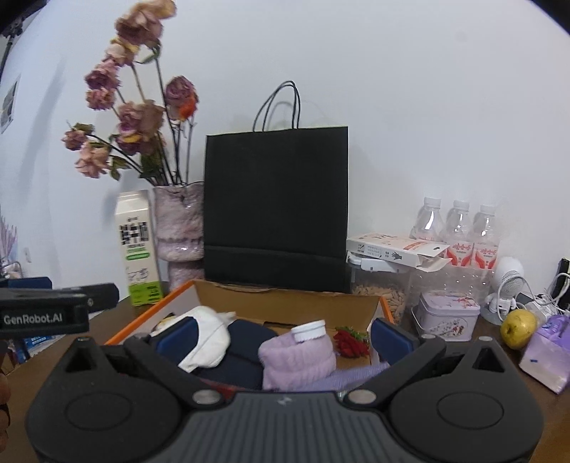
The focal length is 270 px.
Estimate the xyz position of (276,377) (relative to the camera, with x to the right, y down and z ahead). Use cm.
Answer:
(-1.0, 12.7, 25.9)

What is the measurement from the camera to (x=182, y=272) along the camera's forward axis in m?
0.51

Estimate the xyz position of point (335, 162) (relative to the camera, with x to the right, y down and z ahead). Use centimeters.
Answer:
(7.3, -13.9, 36.8)

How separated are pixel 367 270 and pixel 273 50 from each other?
48.7cm

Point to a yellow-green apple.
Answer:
(518, 327)

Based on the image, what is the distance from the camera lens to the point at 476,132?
38.0 cm

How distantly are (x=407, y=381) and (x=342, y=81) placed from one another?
53.1cm

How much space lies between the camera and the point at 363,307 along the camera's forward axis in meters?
0.41

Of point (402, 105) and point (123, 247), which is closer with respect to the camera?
point (402, 105)

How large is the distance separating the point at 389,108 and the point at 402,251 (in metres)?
0.28

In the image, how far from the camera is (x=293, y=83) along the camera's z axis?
1.390 ft

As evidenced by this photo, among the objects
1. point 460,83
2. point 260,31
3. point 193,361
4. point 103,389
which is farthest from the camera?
point 260,31

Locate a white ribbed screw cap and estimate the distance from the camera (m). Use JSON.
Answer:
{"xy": [308, 330], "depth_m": 0.293}

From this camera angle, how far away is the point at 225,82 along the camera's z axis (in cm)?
48.3

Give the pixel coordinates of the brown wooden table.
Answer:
[553,422]

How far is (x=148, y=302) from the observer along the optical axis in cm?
50.3

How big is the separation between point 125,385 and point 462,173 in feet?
1.85

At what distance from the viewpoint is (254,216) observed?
43.5cm

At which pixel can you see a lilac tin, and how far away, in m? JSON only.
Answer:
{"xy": [447, 316], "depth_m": 0.363}

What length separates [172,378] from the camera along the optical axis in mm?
62

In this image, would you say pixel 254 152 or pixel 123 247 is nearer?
pixel 254 152
